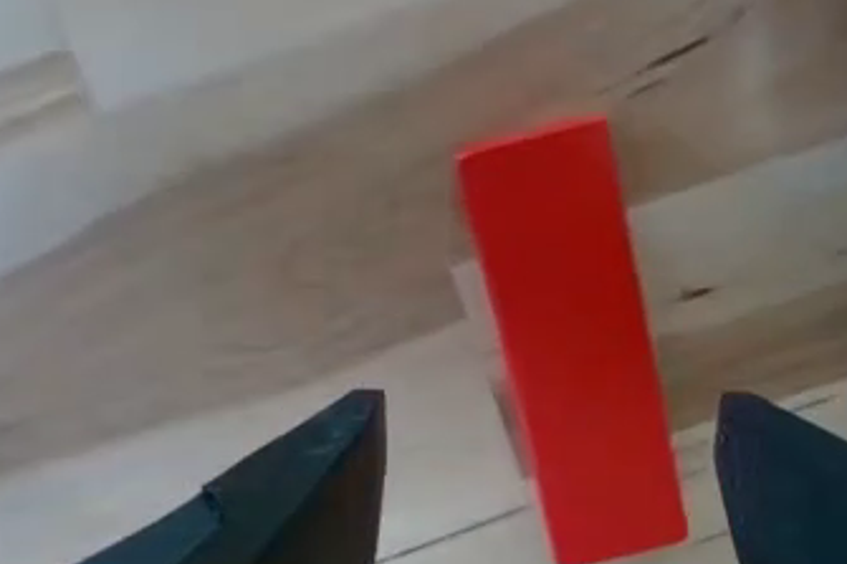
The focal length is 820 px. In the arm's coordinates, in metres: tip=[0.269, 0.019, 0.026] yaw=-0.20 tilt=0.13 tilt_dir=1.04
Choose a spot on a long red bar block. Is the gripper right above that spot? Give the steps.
Long red bar block: at (544, 206)
Spot straight below the gripper: (544, 363)
Offset right in the picture ≈ 0.000 m
Offset up in the picture ≈ 0.026 m
Picture right, in the arm's axes = (cos(yaw), sin(yaw)) = (cos(-0.20), sin(-0.20)) = (0.980, -0.199)
Picture up, in the arm's axes = (-sin(yaw), cos(yaw)) = (0.199, 0.980)
Move = offset right × picture right + offset up × picture up = 0.000 × (0.980, -0.199) + 0.026 × (0.199, 0.980) = (0.005, 0.025) m
Target = tip + move = (0.269, 0.019) + (0.005, 0.025) = (0.274, 0.044) m
Distance to move = √(0.005² + 0.025²) = 0.025 m
Lined up (within 0.02 m)? 0.025 ≥ 0.02, so no
